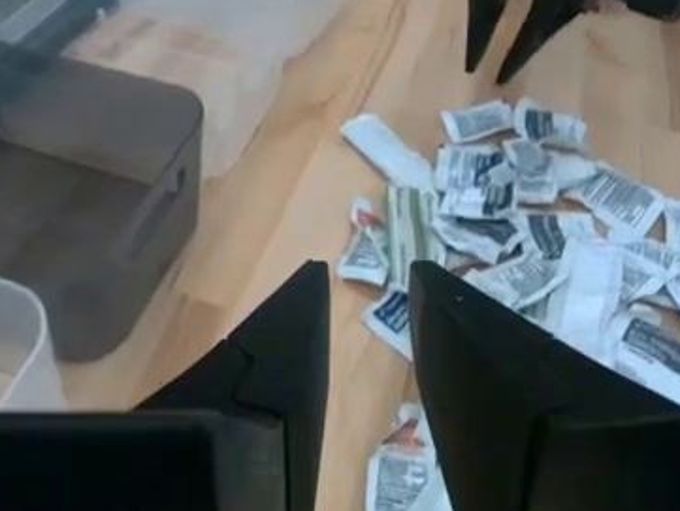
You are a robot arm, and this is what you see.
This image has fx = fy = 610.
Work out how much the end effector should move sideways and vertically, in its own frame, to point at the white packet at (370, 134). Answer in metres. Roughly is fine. 0.03 metres to the right, 0.06 metres down.
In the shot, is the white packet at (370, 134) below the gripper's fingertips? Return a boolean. False.
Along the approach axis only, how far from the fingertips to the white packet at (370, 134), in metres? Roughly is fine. 0.33 metres.
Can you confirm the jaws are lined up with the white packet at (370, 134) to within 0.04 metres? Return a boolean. False
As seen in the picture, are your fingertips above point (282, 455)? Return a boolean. True.
